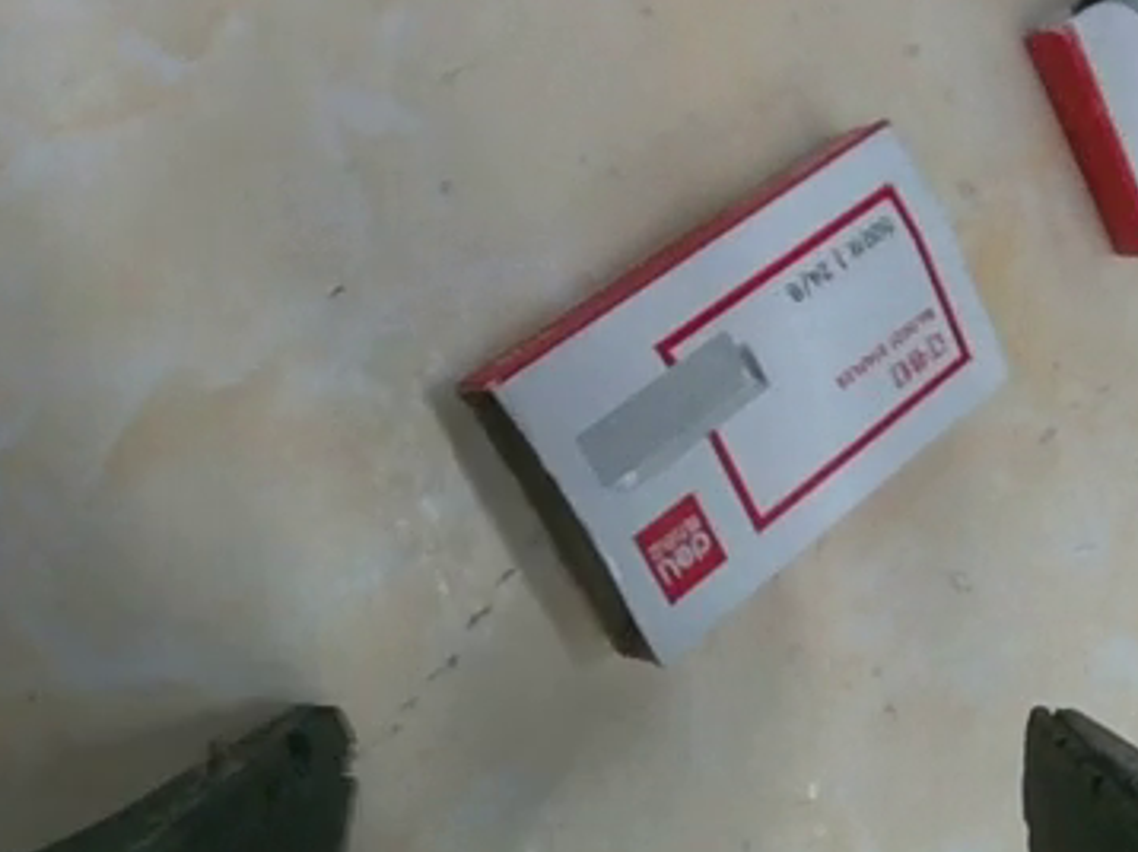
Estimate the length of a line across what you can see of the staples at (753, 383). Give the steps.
Physical size ~ 4.1 cm
Edge pixels: (665, 248), (841, 516)
Size in the image = sqrt((841 - 665)**2 + (516 - 248)**2) = 321 px
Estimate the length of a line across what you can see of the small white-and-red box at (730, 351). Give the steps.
Physical size ~ 4.1 cm
Edge pixels: (665, 250), (839, 520)
Size in the image = sqrt((839 - 665)**2 + (520 - 250)**2) = 321 px
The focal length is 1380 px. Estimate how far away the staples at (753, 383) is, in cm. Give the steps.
Distance from the camera = focal length * physical size / size in the image = 1380 * 4.1 / 321 = 17.6 cm
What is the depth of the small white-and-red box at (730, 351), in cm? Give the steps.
Distance from the camera = focal length * physical size / size in the image = 1380 * 4.1 / 321 = 17.6 cm
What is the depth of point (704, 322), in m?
0.17
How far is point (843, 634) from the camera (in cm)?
19.4
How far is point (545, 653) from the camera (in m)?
0.17
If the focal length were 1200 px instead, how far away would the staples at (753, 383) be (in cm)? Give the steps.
Distance from the camera = focal length * physical size / size in the image = 1200 * 4.1 / 321 = 15.3 cm
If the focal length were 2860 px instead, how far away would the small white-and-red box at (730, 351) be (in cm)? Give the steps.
Distance from the camera = focal length * physical size / size in the image = 2860 * 4.1 / 321 = 36.5 cm
